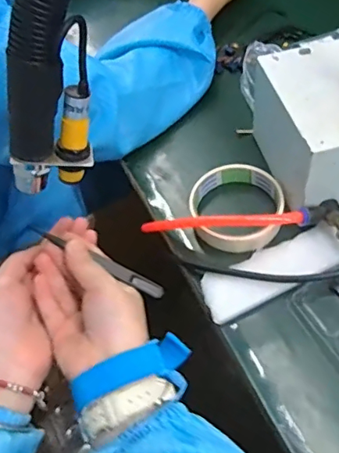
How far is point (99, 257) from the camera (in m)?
0.39
